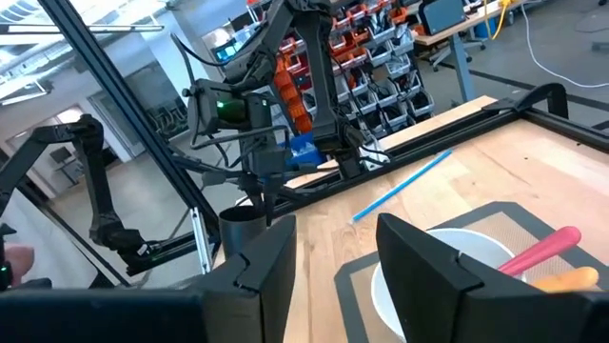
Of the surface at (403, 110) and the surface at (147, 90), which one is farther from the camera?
The surface at (147, 90)
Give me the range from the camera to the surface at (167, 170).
0.669 metres
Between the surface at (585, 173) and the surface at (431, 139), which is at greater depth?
The surface at (431, 139)
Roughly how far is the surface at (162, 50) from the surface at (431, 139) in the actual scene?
5.295 metres
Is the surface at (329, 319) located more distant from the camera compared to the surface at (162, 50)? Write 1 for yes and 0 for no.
0
